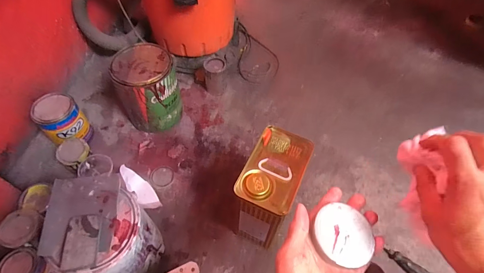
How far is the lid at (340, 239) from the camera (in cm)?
34.6
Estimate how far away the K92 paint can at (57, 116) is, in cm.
78.5
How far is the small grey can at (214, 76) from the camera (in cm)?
93.5
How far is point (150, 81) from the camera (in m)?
0.742
